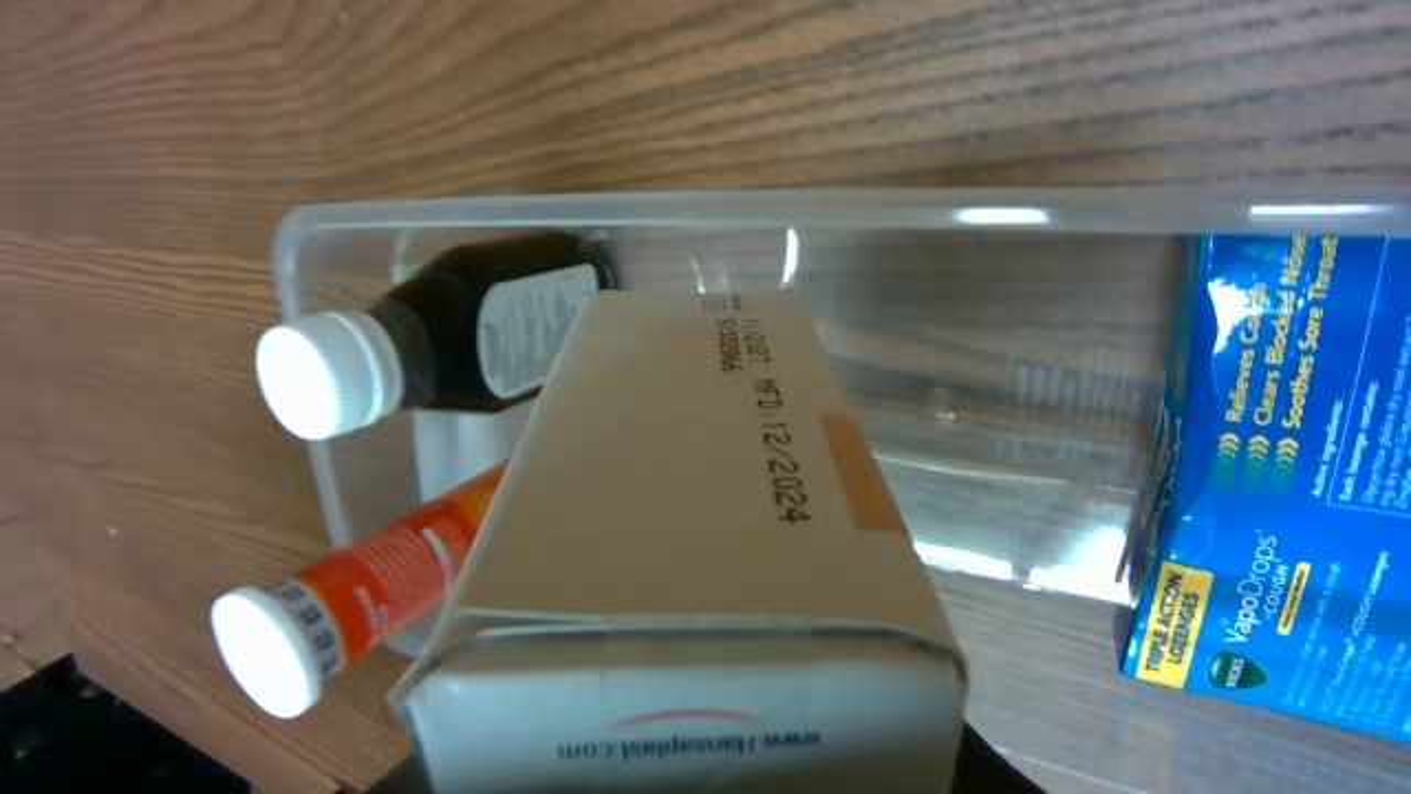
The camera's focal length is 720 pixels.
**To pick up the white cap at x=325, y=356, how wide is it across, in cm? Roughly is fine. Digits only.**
3

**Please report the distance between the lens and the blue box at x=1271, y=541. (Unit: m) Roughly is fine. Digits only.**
0.15

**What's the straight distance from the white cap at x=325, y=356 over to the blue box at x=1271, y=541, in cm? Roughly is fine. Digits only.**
22

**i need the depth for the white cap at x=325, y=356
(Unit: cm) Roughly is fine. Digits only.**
17

